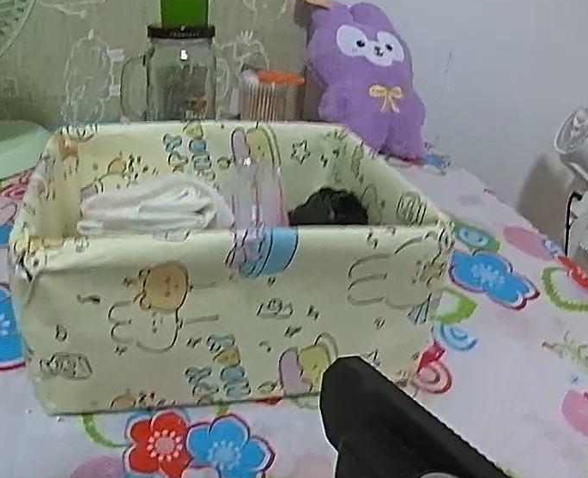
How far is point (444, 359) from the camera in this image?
0.309m

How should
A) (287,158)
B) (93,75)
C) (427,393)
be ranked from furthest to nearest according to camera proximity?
(93,75), (287,158), (427,393)

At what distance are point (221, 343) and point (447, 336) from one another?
0.166 m

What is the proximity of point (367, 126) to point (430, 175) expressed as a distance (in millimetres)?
90

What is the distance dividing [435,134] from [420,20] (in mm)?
184

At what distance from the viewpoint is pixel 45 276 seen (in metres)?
0.181

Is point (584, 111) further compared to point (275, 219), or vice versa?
point (584, 111)

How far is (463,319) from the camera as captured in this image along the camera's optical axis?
0.348 metres

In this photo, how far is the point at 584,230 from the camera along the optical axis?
2.563 feet

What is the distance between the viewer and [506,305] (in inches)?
14.66

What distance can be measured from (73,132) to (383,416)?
283mm

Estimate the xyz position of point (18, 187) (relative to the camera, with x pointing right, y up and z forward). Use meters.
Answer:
(-0.265, 0.056, 0.464)

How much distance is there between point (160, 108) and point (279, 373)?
37.1cm

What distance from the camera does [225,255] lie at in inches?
8.05

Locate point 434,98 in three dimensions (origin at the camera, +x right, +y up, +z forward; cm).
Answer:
(22.4, 21.9, 78.6)

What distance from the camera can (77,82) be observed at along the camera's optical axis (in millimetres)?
622

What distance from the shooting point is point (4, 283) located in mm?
317

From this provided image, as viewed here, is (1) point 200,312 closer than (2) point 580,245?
Yes

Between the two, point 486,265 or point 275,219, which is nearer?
point 275,219

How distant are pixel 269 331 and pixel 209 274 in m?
0.044

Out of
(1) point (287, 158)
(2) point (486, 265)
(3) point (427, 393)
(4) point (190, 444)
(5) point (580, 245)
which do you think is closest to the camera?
(4) point (190, 444)

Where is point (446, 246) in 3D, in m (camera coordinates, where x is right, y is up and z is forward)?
(0.071, -0.002, 0.238)

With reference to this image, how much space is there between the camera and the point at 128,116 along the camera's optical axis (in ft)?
2.141
